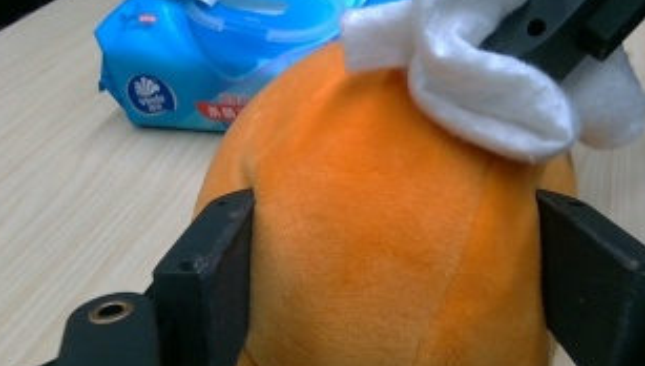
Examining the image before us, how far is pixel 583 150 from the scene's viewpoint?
0.822 ft

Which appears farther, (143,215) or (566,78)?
(143,215)

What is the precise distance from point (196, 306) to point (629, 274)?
0.204ft

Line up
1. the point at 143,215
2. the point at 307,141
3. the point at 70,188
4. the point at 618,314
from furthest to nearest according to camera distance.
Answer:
the point at 70,188 → the point at 143,215 → the point at 307,141 → the point at 618,314

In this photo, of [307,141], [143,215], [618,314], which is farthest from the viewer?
[143,215]

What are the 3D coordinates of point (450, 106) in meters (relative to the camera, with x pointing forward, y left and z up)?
(0.075, -0.022, 0.013)

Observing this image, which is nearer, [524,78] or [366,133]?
[524,78]

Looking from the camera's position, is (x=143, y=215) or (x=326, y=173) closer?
(x=326, y=173)

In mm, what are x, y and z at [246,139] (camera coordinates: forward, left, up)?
(98, 16, 9)

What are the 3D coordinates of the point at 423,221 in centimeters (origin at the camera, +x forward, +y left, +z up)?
(7.4, -1.7, -0.6)

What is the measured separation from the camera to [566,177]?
9.7 cm

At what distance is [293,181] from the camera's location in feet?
0.272

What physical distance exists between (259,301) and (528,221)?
2.01 inches

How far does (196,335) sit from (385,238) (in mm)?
32

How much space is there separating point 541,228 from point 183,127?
10.21 inches

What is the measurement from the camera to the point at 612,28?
7.5 cm

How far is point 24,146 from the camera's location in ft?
1.068

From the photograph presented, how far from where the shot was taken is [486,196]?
75 millimetres

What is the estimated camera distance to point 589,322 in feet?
0.233

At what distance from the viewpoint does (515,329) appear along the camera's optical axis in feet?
0.251

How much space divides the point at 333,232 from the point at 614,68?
6.5 cm

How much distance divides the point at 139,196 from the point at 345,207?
0.224 m

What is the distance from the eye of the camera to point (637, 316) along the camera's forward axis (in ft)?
0.205
